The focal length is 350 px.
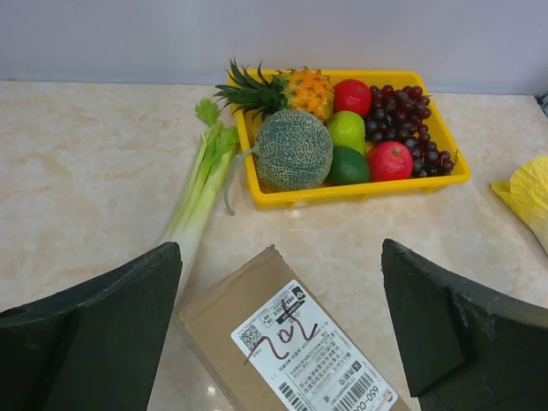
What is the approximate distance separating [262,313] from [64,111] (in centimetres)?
47.1

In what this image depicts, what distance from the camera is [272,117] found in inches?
18.84

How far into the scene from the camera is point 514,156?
2.302ft

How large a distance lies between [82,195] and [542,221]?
729 millimetres

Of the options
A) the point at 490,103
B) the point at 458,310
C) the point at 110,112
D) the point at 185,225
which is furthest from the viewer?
the point at 490,103

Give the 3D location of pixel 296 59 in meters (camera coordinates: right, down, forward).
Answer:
(0.041, -0.263, 0.619)

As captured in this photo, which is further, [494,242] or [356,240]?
[494,242]

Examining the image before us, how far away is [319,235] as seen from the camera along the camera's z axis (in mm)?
528

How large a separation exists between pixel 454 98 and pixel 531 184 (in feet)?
0.916

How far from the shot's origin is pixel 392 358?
18.15 inches

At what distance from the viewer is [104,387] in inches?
3.43

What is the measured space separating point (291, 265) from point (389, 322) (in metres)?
0.159

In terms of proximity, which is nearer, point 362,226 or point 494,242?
point 362,226

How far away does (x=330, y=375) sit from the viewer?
28.1 centimetres

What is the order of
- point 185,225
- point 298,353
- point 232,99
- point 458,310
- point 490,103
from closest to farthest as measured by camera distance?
point 458,310
point 298,353
point 185,225
point 232,99
point 490,103

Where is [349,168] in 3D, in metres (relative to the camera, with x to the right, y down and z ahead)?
(0.114, -0.057, 0.523)

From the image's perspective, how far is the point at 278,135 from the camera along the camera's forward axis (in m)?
0.457

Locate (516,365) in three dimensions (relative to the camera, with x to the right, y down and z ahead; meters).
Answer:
(0.044, 0.029, 0.061)

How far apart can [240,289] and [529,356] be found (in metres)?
0.259

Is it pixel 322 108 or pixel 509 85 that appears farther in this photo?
pixel 509 85

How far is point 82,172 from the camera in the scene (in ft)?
1.640

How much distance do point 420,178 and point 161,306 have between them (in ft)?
1.629

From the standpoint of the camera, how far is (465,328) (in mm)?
79
